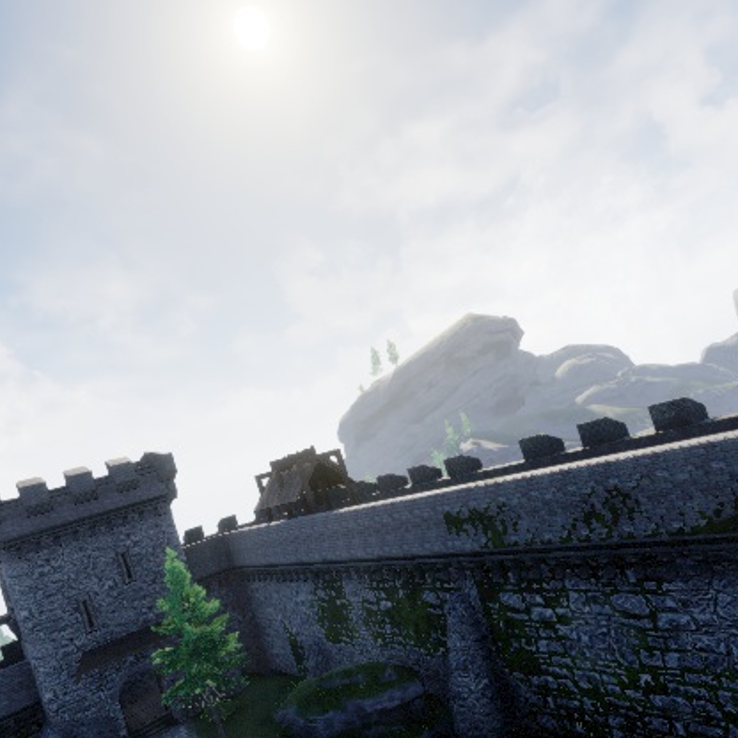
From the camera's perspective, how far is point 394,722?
22426mm

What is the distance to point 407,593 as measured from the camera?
2604 cm

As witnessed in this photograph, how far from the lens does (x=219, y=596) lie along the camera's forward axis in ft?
134

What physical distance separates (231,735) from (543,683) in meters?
18.8

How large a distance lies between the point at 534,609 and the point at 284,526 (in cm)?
1775

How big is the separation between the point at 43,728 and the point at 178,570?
14007 millimetres

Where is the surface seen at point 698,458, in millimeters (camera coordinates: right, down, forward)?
(8734, 2467, 14618)

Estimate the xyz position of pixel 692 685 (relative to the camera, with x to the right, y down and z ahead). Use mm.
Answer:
(9792, 9624, 15732)

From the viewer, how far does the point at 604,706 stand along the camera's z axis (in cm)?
1821

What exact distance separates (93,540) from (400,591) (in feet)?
68.2

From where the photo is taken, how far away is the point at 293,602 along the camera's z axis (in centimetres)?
3560

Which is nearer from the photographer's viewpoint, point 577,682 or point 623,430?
point 577,682

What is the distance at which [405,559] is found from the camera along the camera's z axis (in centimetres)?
2517

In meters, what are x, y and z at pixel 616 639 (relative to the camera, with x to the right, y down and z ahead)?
(8.23, 9.06, 17.58)

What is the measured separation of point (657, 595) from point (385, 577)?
13.9 meters

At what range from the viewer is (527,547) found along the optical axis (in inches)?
761

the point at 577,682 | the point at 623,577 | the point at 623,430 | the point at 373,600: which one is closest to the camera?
the point at 623,577

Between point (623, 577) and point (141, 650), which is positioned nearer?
point (623, 577)

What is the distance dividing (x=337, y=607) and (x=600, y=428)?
1861 cm

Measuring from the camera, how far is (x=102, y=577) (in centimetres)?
3464

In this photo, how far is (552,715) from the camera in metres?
20.0

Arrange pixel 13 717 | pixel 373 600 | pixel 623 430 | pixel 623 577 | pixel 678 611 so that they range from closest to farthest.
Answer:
pixel 678 611, pixel 623 577, pixel 623 430, pixel 373 600, pixel 13 717

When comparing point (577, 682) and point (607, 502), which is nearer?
point (607, 502)
